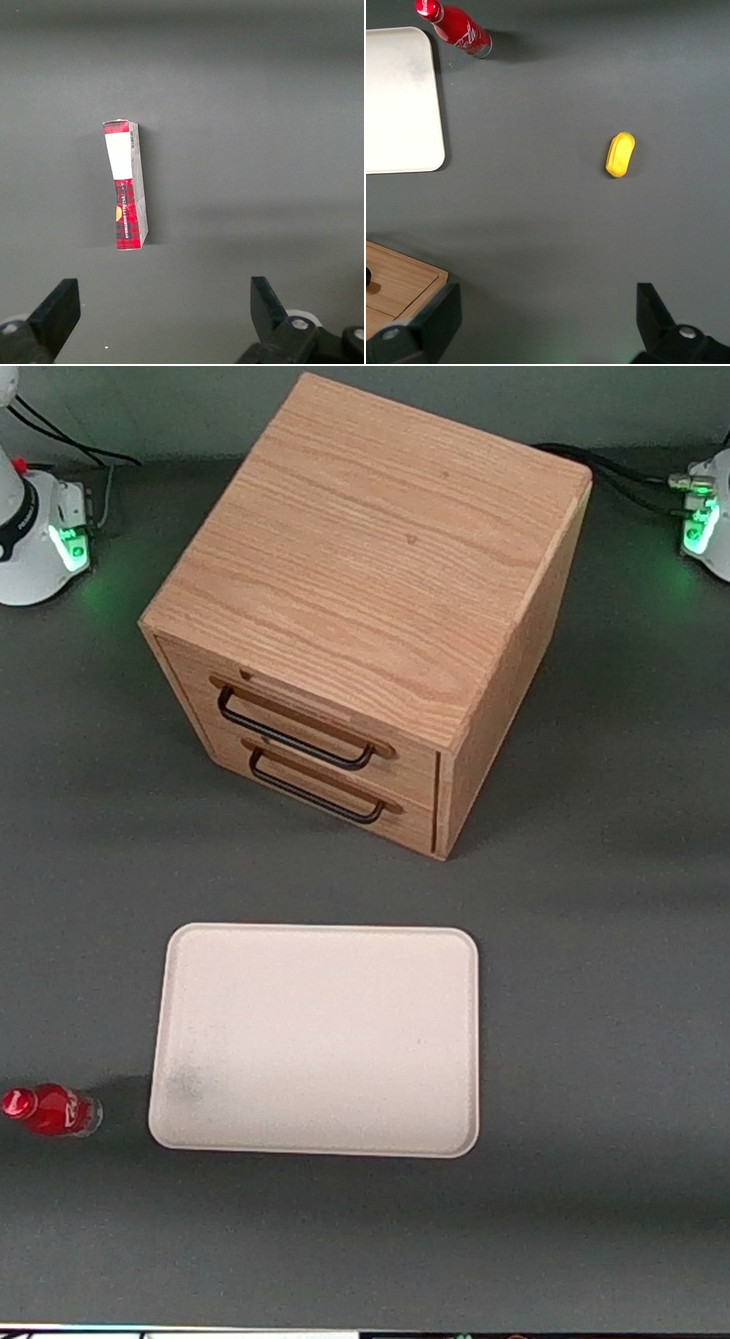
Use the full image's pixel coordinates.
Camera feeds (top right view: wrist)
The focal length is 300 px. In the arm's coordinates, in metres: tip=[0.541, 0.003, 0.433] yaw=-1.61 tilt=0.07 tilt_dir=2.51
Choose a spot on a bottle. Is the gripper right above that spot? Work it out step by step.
Bottle: pixel (455, 28)
Where the gripper would land: (567, 173)
Error right in the picture ≈ -0.149 m
Error up in the picture ≈ 0.225 m
Picture right, in the arm's axes = (cos(yaw), sin(yaw)) = (cos(-1.61), sin(-1.61)) = (-0.039, -0.999)
Picture up, in the arm's axes = (-sin(yaw), cos(yaw)) = (0.999, -0.039)
Move = error right × picture right + error up × picture up = -0.149 × (-0.039, -0.999) + 0.225 × (0.999, -0.039) = (0.231, 0.140) m
Target = tip + move = (0.541, 0.003) + (0.231, 0.140) = (0.772, 0.143) m
Length of the move = √(0.231² + 0.140²) = 0.270 m
Lined up (within 0.02 m)? 0.270 ≥ 0.02, so no
